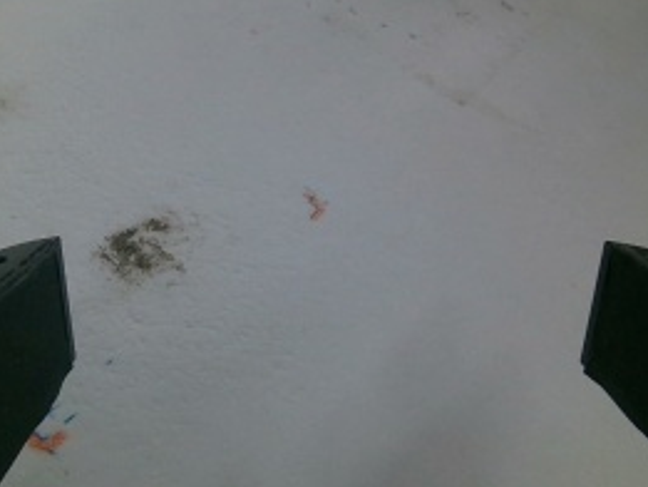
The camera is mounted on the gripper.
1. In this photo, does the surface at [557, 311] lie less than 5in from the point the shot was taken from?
No
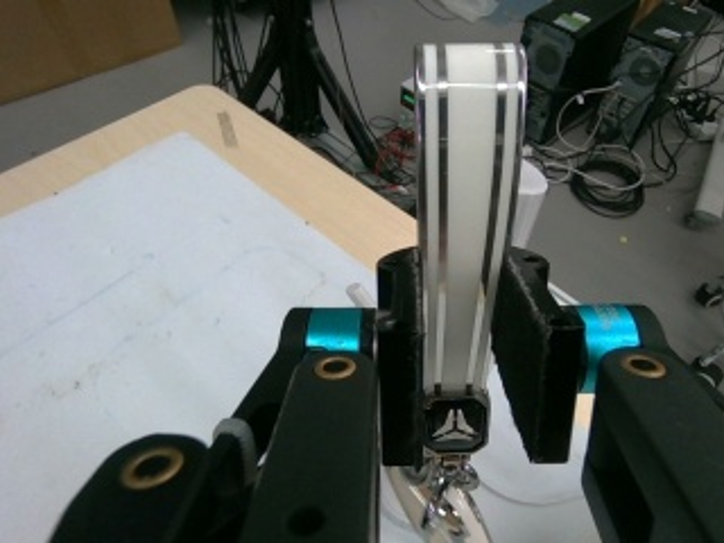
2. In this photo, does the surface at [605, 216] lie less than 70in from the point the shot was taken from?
Yes
